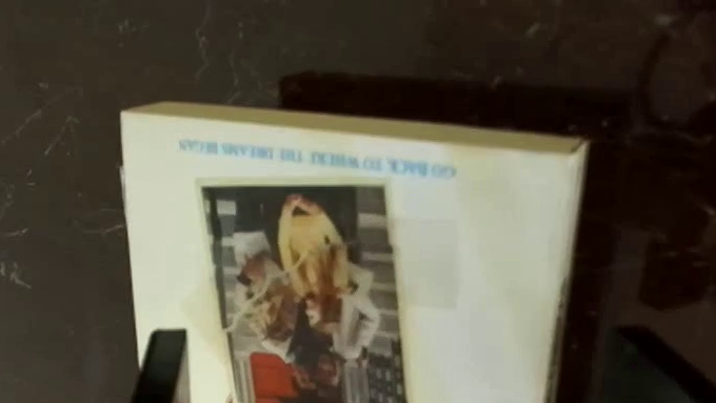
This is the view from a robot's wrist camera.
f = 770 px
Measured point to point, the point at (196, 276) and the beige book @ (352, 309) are 43 millimeters apart.
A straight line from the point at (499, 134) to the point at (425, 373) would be 54 millimeters long.
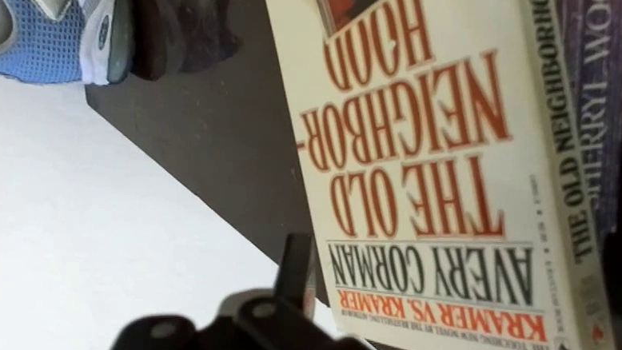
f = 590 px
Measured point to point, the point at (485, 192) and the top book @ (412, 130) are 29 millimeters apart.
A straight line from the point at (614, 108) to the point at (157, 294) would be 763 millimeters long.
